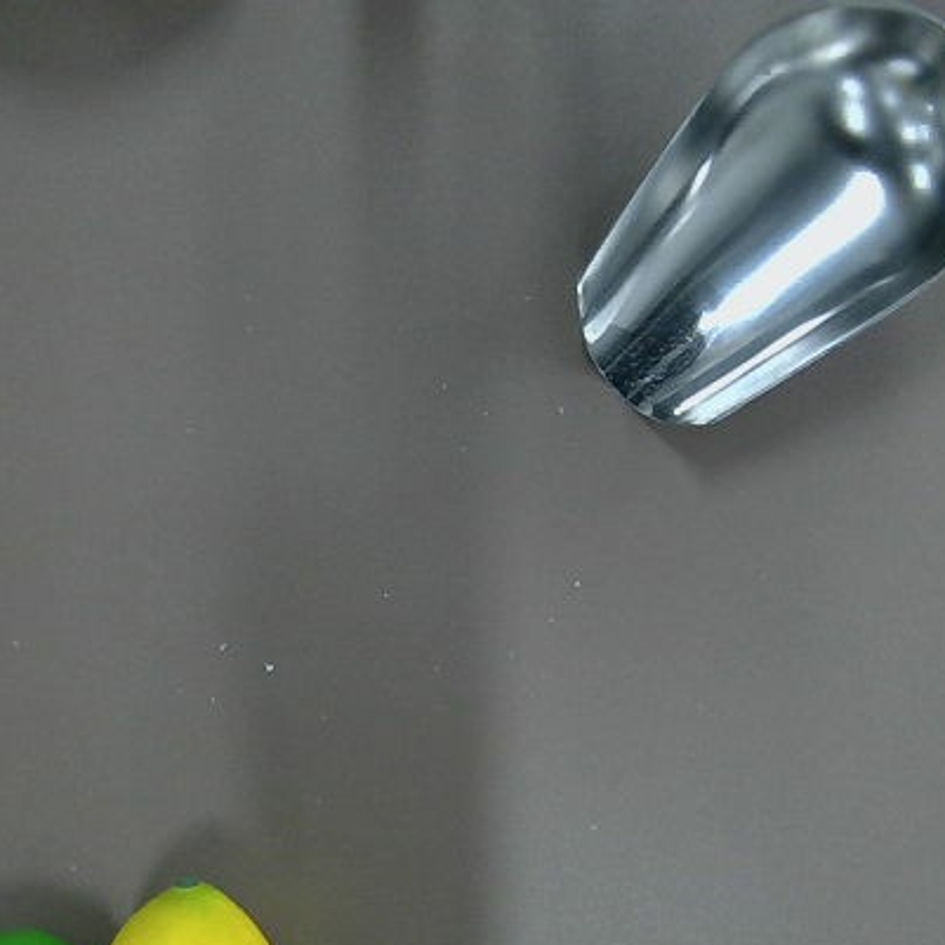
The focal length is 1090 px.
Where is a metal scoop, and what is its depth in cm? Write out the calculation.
Position in the image: (830, 175)
Opposite edges: (708, 100), (934, 277)
Apparent size = sqrt((934 - 708)^2 + (277 - 100)^2) = 287 px
Physical size ≈ 9.3 cm
Distance from the camera = focal length * physical size / apparent size = 1090 * 9.3 / 287 = 35.3 cm
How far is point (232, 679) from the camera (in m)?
0.41
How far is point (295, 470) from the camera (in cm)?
40.4
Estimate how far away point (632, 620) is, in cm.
38.8
